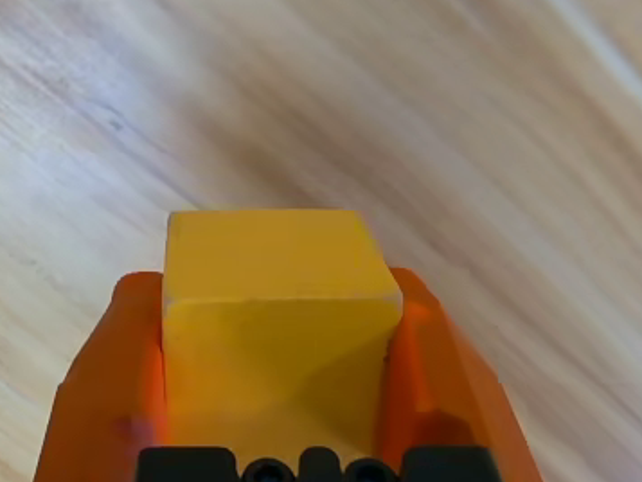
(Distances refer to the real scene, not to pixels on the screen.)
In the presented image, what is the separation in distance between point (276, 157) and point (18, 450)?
0.477 feet

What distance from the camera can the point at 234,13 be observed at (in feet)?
0.69

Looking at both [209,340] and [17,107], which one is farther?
[17,107]

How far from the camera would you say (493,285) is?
0.826 feet

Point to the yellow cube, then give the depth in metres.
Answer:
(276,321), 0.121 metres

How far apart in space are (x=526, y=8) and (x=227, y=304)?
152 mm

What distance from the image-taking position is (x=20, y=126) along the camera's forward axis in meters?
0.21

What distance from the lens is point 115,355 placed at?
113mm

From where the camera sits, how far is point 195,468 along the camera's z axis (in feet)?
0.26

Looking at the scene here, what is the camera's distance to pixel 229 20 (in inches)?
8.27

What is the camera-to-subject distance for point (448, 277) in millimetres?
249

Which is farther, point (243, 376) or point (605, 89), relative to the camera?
point (605, 89)

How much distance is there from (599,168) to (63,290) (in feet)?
0.60

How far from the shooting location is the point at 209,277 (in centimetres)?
12.3

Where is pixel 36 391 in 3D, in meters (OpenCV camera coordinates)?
(-0.102, 0.054, 0.243)

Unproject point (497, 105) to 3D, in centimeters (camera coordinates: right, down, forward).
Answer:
(5.5, -4.3, 23.0)

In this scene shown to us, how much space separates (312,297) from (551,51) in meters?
0.14

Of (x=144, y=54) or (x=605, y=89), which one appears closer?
(x=144, y=54)
